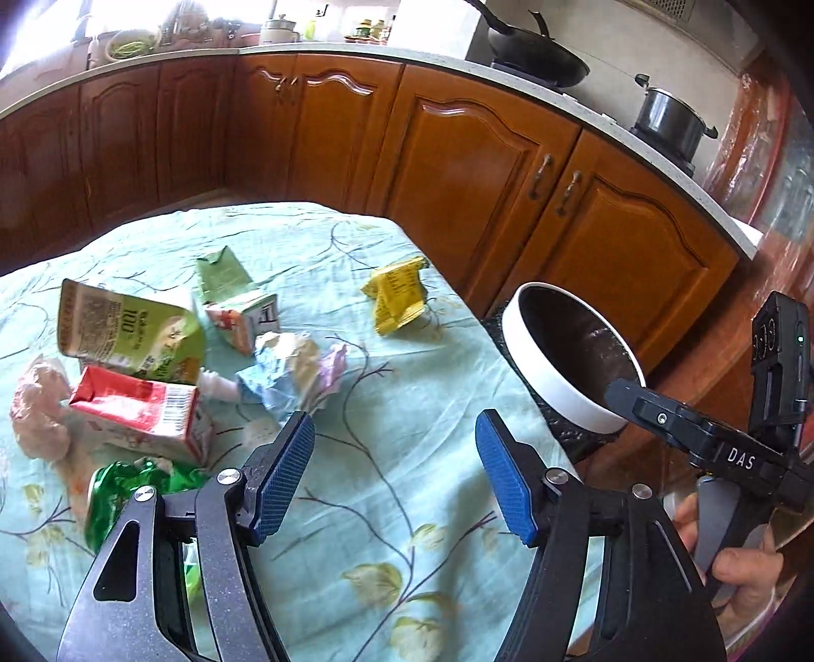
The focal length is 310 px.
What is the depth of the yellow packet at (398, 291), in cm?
26.0
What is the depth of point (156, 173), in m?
0.94
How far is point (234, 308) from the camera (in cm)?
19.3
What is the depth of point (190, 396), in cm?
13.7
